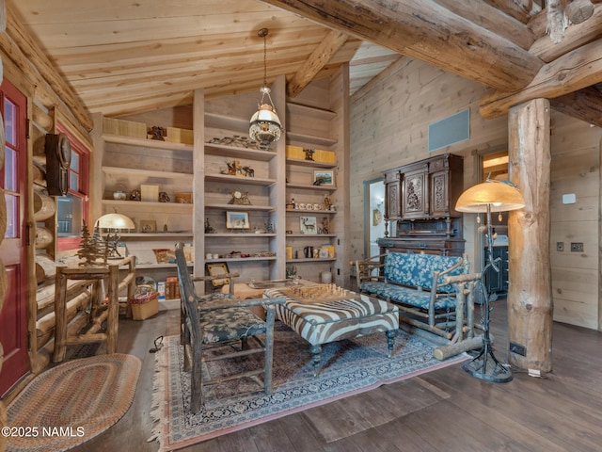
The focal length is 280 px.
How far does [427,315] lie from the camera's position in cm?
274

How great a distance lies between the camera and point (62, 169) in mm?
2521

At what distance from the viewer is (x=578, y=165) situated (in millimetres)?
3283

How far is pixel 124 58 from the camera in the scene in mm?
2564

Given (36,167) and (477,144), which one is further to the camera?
(477,144)

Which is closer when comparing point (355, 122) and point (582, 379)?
point (582, 379)

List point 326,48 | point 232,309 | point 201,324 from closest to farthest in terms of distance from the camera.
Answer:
1. point 201,324
2. point 232,309
3. point 326,48

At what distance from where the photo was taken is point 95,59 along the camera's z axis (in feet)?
7.99

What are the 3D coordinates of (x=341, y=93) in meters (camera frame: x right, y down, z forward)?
(0.69, -2.23, 4.77)

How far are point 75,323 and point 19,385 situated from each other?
0.98m

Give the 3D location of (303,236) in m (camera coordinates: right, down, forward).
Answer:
(0.04, 0.18, 4.77)

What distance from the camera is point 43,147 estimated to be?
2436 millimetres

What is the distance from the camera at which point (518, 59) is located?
201 cm

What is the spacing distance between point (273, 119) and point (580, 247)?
3.84m

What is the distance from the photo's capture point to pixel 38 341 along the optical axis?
2.21m

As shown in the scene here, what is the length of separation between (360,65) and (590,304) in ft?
17.1

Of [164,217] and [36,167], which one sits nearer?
[36,167]

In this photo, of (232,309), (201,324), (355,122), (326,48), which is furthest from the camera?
(355,122)

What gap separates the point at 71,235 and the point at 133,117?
1763mm

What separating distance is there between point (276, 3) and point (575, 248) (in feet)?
13.3

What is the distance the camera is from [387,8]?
4.90 ft

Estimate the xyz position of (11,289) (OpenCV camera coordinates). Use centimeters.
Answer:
(-196, 43, 191)

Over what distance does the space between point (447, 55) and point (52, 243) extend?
3591mm
